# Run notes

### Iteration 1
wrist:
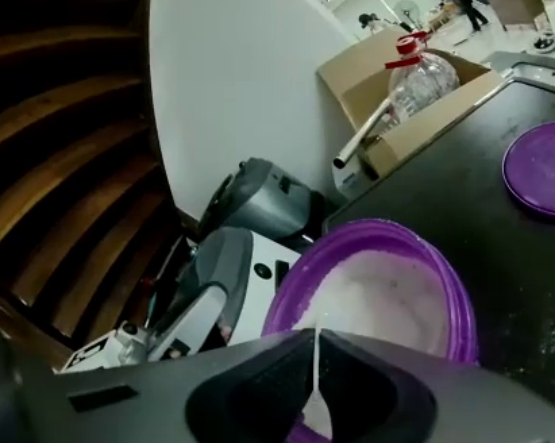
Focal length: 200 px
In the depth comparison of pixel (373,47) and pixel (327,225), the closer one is pixel (327,225).
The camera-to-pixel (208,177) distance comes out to 151.9 centimetres.
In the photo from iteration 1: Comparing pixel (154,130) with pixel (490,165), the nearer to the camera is pixel (490,165).

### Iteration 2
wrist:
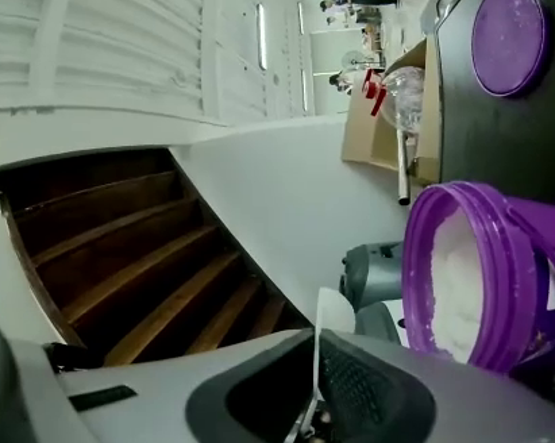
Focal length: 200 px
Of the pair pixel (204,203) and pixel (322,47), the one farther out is pixel (322,47).
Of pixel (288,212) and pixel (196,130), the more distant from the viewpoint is pixel (196,130).
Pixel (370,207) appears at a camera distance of 131.3 centimetres.
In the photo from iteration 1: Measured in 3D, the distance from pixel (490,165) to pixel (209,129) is 142.1 centimetres.
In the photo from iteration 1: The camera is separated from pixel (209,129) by 128.3 centimetres.
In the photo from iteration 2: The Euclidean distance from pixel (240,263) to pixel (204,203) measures 56.2 centimetres.
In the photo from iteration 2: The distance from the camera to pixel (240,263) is 164.0 centimetres.
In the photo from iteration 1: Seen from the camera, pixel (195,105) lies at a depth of 118.6 centimetres.
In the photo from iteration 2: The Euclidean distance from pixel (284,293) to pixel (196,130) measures 162.3 centimetres.
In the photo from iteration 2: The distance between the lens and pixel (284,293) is 167.5 centimetres.
